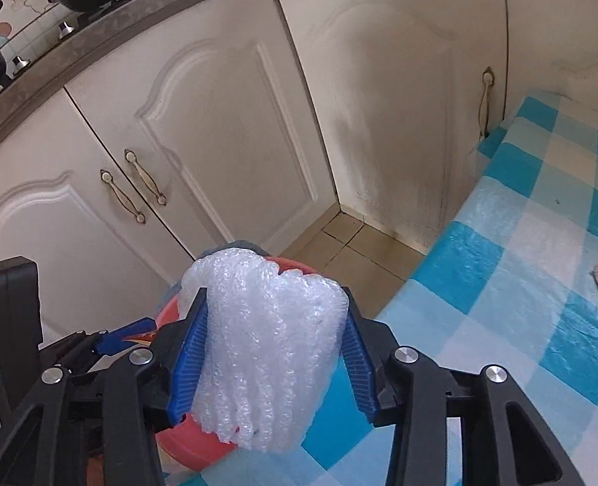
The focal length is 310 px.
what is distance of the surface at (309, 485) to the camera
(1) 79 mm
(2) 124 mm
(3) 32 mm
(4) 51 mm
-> 2
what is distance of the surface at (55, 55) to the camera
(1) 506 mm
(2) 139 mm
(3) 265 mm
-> 3
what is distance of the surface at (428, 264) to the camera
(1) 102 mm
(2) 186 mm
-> 2
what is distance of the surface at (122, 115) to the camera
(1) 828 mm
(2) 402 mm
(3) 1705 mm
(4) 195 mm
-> 2
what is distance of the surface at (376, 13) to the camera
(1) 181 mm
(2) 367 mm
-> 2
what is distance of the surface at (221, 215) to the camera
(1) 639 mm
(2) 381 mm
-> 1
